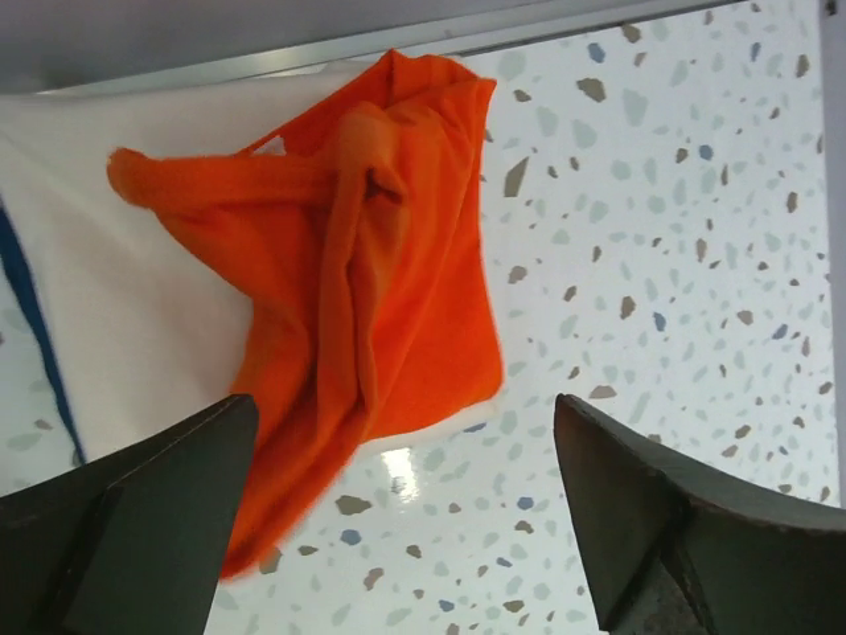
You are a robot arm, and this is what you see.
Seen from the wrist camera, the cream-white folded shirt seen at (146, 303) is offset from the fingertips by 14 centimetres left.
Measured against the claw, the orange t-shirt seen at (384, 279) lies left.
